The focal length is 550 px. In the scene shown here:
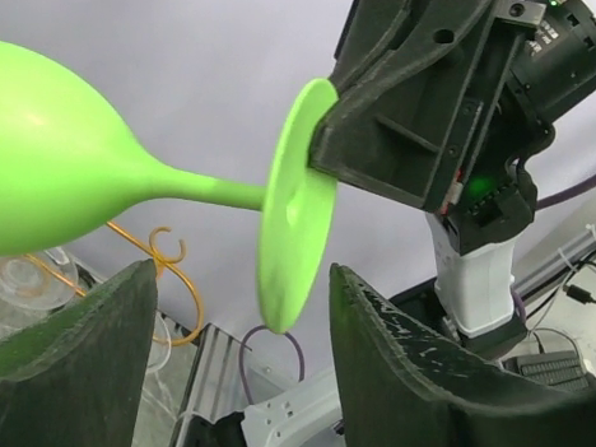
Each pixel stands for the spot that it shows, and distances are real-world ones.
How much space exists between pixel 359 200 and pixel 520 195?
0.45 meters

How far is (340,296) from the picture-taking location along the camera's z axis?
125 mm

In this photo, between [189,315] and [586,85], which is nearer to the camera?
[586,85]

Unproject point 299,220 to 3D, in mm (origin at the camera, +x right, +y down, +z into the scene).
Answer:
(0, -1, 168)

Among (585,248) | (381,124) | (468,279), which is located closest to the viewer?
(381,124)

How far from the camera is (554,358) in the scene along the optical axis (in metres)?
0.88

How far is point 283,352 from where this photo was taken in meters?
0.98

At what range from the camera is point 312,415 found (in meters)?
0.62

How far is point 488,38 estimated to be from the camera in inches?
9.36

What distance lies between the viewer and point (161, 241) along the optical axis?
87.1cm

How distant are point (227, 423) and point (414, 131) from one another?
0.53 meters

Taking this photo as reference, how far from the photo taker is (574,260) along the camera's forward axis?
0.80 m

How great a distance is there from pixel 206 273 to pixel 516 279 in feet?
1.64

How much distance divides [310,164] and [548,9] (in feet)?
0.65

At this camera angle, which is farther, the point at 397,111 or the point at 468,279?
the point at 468,279

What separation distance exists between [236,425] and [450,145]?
523 mm

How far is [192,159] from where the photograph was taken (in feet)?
2.59

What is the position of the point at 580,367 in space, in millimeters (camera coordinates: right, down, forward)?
(468, 239, 947)

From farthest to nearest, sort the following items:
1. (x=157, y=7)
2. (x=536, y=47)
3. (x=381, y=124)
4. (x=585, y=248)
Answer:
(x=585, y=248) → (x=157, y=7) → (x=536, y=47) → (x=381, y=124)

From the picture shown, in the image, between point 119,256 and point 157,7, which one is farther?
point 119,256

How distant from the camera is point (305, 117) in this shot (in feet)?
0.52

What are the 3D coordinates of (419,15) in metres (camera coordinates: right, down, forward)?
(0.049, -0.084, 0.222)

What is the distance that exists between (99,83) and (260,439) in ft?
1.67
